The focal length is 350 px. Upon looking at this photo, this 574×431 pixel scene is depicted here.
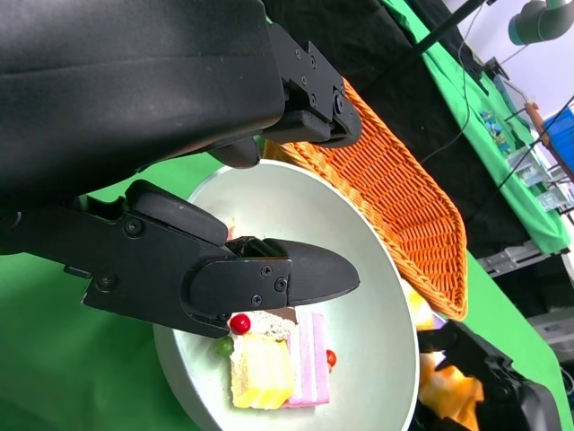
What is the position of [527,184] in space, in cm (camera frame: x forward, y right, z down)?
(91.4, 61.7, -8.5)

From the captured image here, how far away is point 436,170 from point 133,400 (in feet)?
2.962

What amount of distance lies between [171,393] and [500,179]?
925mm

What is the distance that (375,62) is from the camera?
33.57 inches

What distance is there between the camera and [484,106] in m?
1.015

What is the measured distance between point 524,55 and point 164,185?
173.3cm

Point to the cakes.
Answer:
[268, 367]

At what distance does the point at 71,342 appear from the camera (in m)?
0.209

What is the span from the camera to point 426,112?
0.877m

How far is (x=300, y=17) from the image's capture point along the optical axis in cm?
83.9

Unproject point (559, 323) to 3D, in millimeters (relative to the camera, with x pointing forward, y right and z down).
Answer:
(1181, 906, 364)

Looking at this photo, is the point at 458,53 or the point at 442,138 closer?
the point at 442,138

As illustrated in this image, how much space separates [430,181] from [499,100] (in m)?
0.980

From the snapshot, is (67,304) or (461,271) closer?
(67,304)

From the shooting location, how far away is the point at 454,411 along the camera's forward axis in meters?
0.307

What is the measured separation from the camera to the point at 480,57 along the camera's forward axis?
1489 millimetres

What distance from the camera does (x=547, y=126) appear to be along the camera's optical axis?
3.157ft

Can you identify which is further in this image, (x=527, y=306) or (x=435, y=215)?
(x=527, y=306)
